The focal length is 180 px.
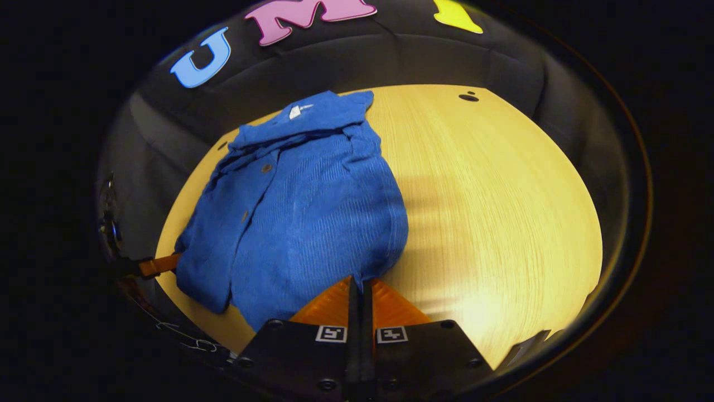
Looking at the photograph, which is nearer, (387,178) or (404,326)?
(404,326)

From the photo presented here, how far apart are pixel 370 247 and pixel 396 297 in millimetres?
68

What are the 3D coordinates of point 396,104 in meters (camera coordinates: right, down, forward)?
(0.085, -0.259, 0.337)

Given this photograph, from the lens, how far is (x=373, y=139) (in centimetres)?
25.5

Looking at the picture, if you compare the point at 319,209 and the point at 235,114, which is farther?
the point at 235,114

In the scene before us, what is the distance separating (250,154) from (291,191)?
18.6 cm

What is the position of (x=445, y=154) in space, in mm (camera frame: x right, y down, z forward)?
(121, -80, 218)

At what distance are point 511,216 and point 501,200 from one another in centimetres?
2.6

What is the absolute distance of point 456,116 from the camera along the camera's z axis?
264 millimetres

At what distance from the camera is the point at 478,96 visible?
302mm

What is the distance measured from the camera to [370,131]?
0.875ft

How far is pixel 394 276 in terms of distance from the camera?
5.95 inches

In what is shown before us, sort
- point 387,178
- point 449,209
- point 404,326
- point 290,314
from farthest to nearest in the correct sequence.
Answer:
point 387,178
point 449,209
point 290,314
point 404,326

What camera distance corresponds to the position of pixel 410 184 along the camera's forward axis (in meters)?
0.205

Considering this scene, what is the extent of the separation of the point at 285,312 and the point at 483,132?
398 mm

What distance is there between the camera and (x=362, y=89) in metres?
0.450

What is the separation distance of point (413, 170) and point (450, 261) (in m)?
0.132

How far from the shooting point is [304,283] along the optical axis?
155mm

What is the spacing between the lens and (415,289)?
138mm

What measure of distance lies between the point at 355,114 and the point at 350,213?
0.808 feet

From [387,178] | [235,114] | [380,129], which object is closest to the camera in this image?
[387,178]

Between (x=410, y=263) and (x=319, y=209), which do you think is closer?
(x=410, y=263)

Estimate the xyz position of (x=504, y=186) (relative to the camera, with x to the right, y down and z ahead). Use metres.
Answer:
(0.180, -0.026, 0.166)
